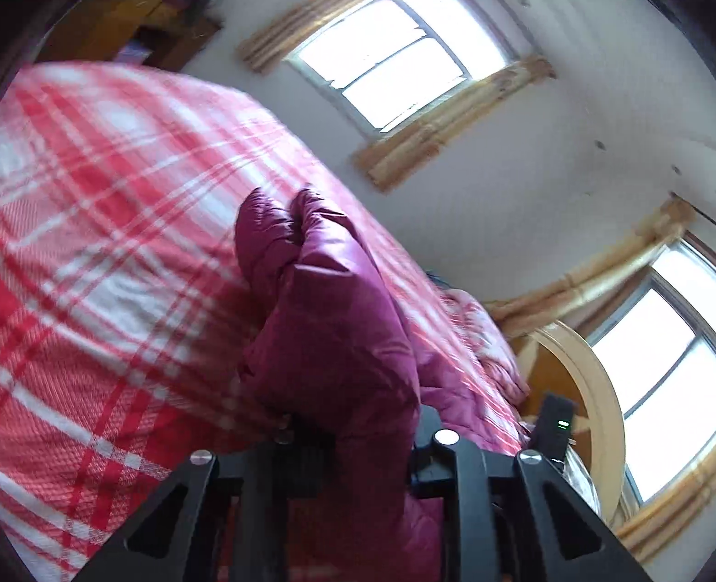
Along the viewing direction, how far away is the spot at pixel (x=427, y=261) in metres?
about 2.36 metres

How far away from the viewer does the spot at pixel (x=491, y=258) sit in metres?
about 2.23 metres

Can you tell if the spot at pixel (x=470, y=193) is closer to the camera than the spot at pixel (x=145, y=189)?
no

